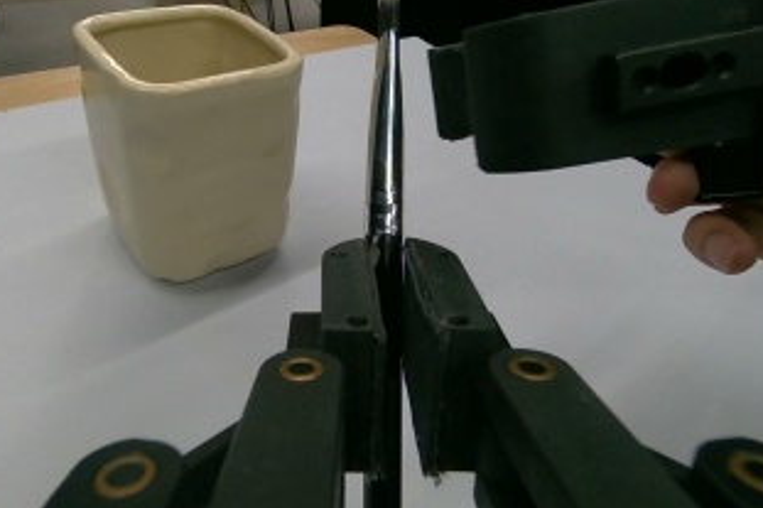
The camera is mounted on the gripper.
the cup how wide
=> Looks like 0.095 meters.
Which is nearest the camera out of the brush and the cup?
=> The brush.
